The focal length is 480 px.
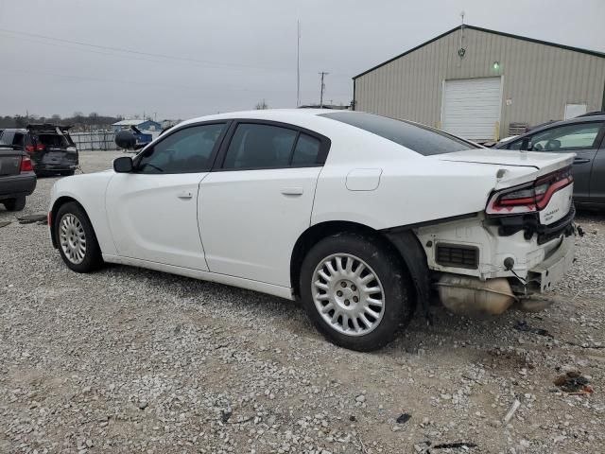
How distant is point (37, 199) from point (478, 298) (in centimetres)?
1076

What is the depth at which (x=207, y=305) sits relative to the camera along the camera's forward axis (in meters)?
3.98

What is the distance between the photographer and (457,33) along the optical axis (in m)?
21.2

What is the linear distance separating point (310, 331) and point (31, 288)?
2839 millimetres

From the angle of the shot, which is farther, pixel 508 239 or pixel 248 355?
pixel 248 355

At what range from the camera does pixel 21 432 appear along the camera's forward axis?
7.89 ft

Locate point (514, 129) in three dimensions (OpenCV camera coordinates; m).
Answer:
(8.94, -4.12, 20.28)

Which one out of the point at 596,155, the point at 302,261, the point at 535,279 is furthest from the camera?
the point at 596,155

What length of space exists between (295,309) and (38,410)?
6.25ft

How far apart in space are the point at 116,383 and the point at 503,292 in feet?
7.44

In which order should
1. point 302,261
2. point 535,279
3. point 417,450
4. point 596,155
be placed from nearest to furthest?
1. point 417,450
2. point 535,279
3. point 302,261
4. point 596,155

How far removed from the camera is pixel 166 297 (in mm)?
4191

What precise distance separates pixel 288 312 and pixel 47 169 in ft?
46.6

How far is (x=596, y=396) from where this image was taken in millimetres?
2574

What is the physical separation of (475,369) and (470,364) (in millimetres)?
61

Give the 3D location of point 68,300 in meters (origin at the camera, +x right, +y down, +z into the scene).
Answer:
(-2.03, 0.64, 4.18)

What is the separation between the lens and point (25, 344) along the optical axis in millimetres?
3357

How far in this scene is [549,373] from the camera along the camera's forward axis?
284 centimetres

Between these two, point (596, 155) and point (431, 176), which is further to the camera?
point (596, 155)

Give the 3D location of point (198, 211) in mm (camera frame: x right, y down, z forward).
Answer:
(-803, -121, 3734)

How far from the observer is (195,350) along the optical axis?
3.22 metres

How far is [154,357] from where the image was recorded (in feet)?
10.3

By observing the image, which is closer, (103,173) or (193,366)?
(193,366)
